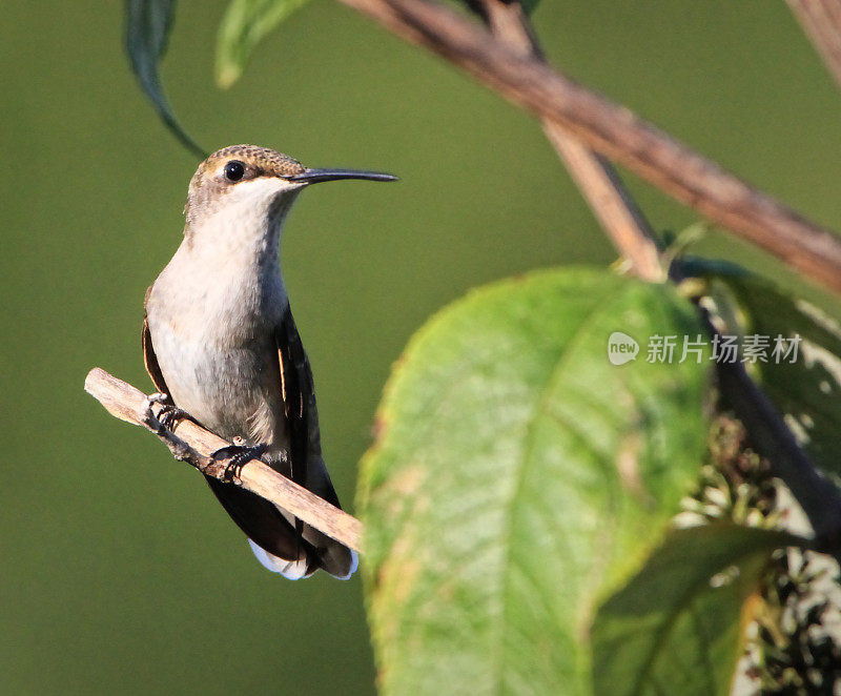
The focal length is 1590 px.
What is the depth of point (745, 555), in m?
0.14
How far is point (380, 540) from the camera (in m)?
0.13
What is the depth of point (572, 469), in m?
0.13
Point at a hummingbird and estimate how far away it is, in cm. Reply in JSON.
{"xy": [246, 347], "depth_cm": 27.7}
